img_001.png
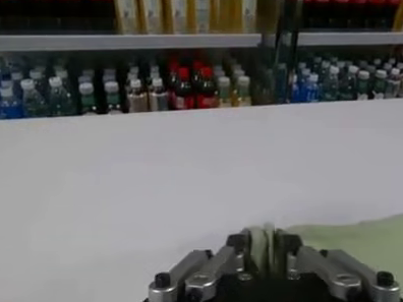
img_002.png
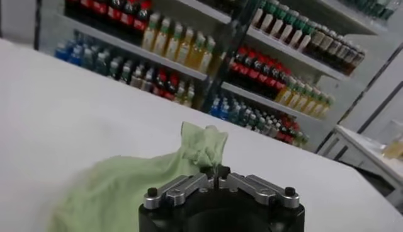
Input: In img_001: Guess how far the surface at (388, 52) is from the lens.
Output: 141.4 cm
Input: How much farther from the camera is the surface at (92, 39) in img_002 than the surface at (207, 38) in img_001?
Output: 32.5 cm
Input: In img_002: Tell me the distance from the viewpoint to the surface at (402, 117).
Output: 239.2 cm
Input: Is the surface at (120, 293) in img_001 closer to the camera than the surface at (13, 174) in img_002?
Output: Yes
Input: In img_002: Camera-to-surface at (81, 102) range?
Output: 44.5 cm
